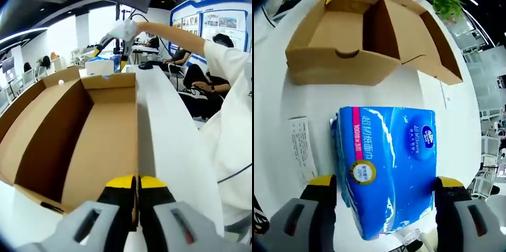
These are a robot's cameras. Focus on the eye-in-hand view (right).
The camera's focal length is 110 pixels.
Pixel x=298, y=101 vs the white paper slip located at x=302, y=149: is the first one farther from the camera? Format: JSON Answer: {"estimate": true}
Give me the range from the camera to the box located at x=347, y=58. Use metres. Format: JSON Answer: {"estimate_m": 0.110}
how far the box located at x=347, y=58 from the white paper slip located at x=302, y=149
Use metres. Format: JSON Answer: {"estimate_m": 0.118}
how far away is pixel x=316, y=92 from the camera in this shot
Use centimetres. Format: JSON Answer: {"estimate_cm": 16.5}
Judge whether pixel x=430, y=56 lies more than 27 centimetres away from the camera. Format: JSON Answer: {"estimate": false}
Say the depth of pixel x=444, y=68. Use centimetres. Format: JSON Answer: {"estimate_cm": 13.3}
